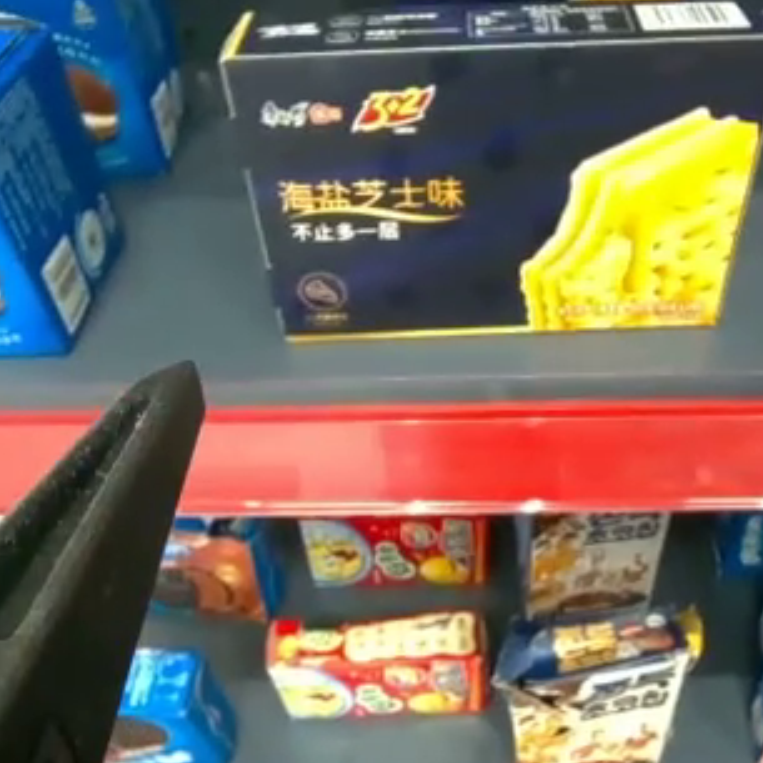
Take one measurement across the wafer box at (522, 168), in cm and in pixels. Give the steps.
True size ≈ 15.6 cm
Edge pixels: (246, 174), (753, 163)
Size in pixels = √((753 − 246)² + (174 − 163)²) = 507 px
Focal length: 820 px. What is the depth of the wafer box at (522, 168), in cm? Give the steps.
Depth = focal length × true size / size in pixels = 820 × 15.6 / 507 = 25.2 cm
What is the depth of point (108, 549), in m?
0.09
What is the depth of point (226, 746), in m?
0.58
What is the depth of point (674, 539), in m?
0.70
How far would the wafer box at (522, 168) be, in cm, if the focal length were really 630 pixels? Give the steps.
Depth = focal length × true size / size in pixels = 630 × 15.6 / 507 = 19.4 cm
